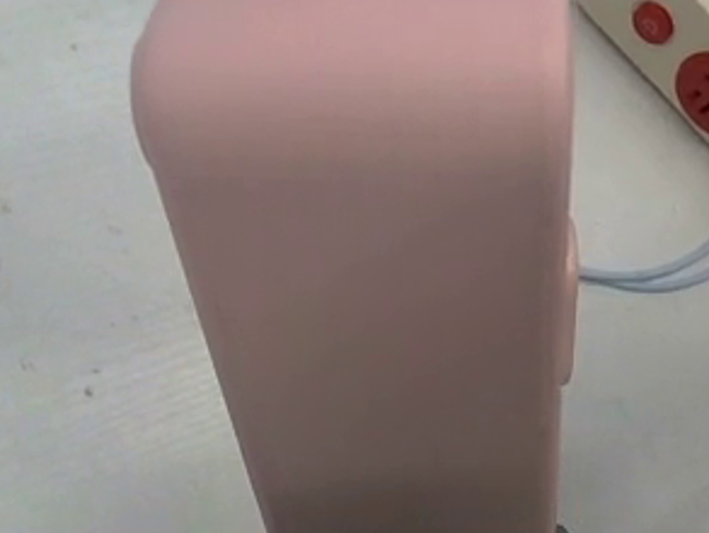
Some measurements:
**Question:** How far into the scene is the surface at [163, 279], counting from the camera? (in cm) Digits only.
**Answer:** 29.5

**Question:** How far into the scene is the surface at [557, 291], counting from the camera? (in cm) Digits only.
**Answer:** 7.1

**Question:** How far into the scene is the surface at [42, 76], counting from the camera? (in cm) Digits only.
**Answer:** 30.5

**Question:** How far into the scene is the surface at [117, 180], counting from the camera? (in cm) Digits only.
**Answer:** 30.1

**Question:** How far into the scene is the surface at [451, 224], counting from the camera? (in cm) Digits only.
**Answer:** 6.7

